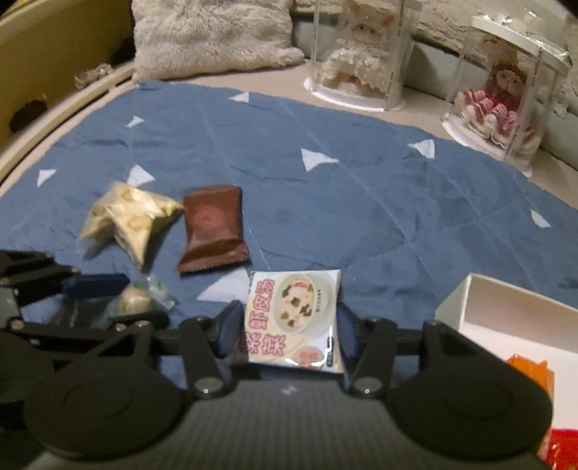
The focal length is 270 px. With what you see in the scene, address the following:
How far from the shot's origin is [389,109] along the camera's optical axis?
0.405 meters

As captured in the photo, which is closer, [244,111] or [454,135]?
[244,111]

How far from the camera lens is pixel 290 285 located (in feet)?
0.435

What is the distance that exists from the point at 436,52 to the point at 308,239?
547 millimetres

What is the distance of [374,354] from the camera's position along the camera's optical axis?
0.232 ft

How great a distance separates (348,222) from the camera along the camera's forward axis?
214 millimetres

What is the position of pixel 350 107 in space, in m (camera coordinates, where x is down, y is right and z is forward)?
(-0.230, 0.103, 0.395)

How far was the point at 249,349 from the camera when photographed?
0.121 metres

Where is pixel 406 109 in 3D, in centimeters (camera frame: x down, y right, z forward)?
(-25.0, 21.6, 41.2)

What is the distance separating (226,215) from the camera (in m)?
0.213

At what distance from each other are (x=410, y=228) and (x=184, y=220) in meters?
0.193

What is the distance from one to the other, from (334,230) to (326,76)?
0.336 m

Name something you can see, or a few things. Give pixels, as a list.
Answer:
- white box [466, 300]

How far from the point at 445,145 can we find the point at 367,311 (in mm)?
252

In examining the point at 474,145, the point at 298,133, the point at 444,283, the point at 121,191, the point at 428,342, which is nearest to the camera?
the point at 428,342

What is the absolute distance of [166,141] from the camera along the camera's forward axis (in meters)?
0.279

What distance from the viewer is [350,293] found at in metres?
0.177

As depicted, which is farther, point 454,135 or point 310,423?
point 454,135
